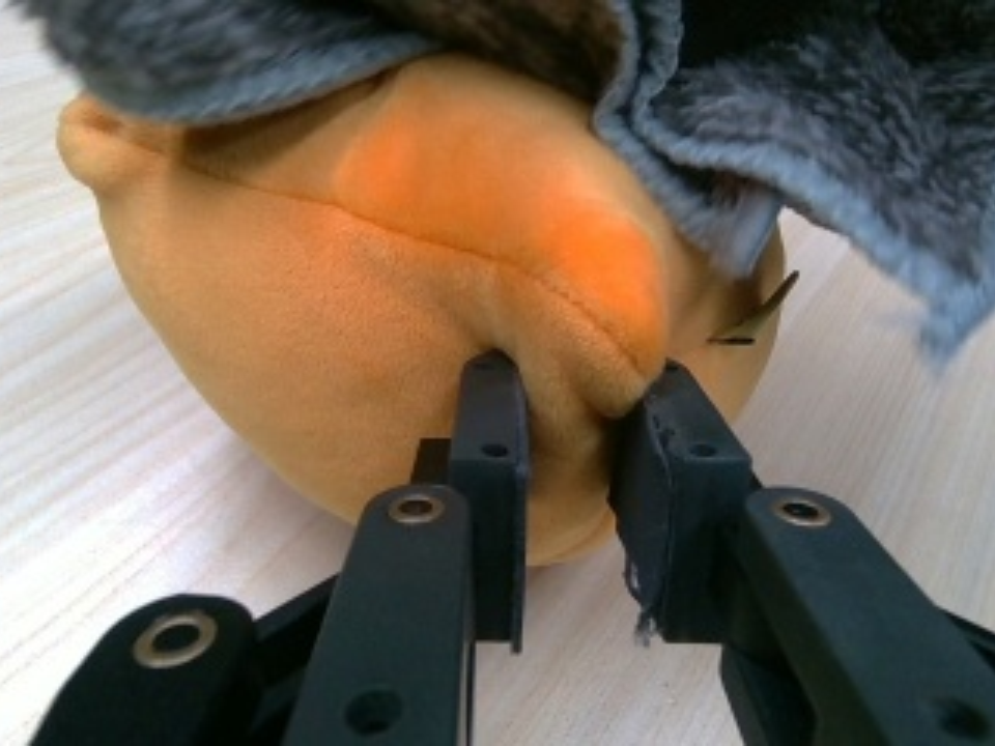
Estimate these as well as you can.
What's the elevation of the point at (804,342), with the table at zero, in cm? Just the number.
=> 0.0
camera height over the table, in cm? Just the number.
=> 15.5
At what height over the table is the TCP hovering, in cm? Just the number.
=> 6.7
